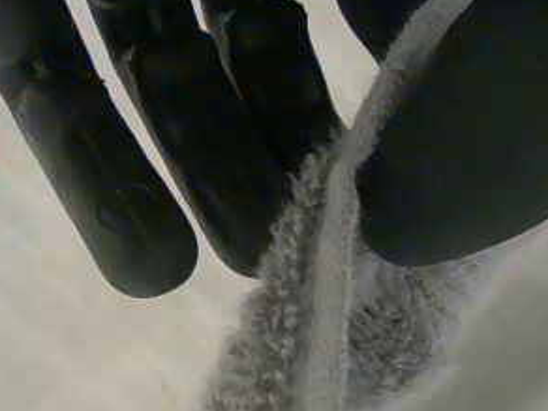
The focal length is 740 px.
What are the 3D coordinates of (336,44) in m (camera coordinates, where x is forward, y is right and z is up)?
(0.554, 0.047, 0.118)

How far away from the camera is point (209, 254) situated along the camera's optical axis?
53.0cm

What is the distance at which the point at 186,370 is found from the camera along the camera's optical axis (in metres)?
0.520

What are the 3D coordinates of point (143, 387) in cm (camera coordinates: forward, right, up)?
(51.6, -9.1, -12.8)

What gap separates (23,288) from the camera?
0.513 m

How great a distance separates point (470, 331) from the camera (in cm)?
54.7

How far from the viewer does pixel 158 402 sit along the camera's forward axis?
51.6cm

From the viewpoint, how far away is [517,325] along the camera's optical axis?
0.553 meters

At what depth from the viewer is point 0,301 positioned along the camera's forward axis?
51.0cm

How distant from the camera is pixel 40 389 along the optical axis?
508 mm

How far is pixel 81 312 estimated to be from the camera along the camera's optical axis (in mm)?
516

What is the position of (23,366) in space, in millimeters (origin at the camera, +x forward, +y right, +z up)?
(508, -170, -110)
